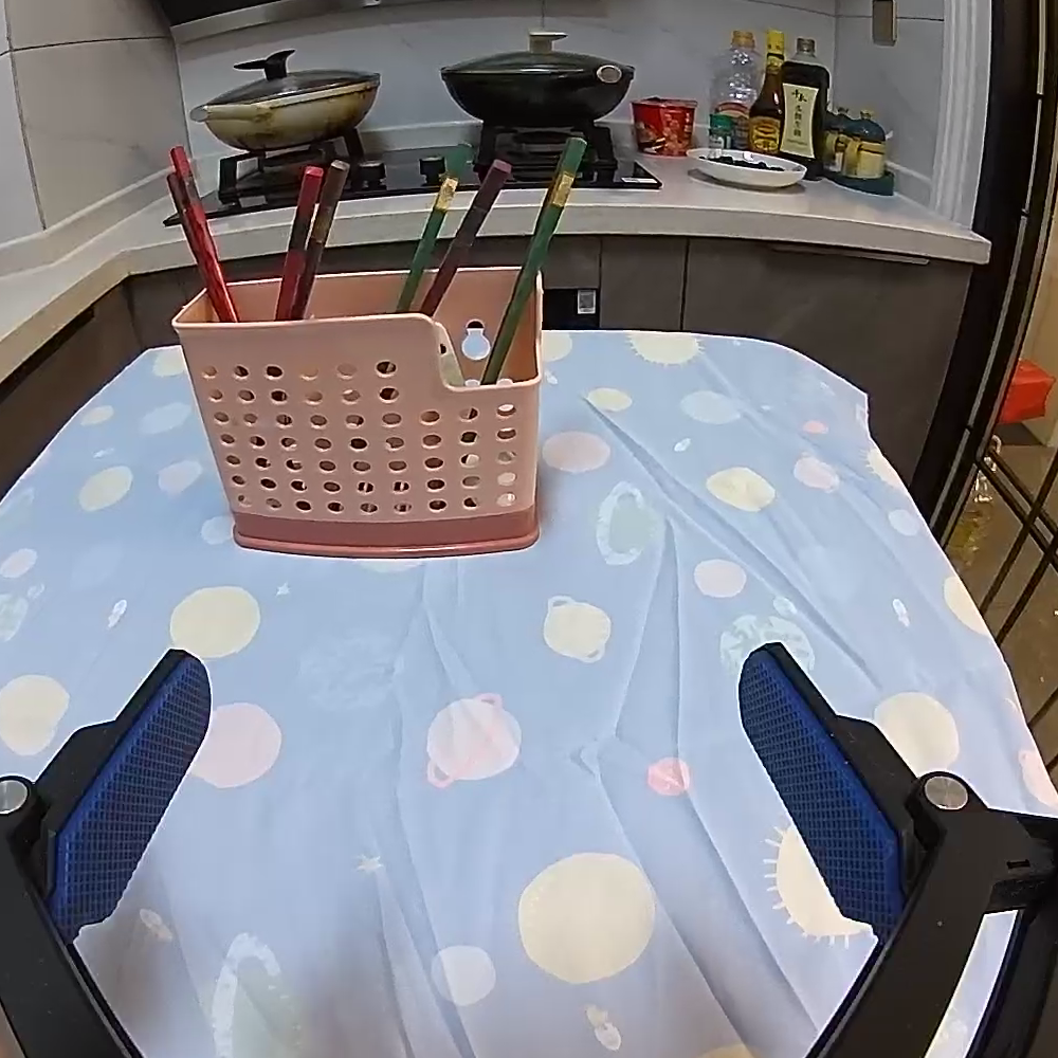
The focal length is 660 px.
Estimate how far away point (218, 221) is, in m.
0.861
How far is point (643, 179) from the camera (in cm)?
86.4
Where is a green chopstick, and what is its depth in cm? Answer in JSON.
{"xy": [555, 200], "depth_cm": 31.0}
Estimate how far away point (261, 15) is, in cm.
103.2
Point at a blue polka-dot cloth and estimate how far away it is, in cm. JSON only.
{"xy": [473, 868], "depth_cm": 22.3}
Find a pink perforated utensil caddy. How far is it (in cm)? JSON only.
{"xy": [344, 443], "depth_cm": 32.9}
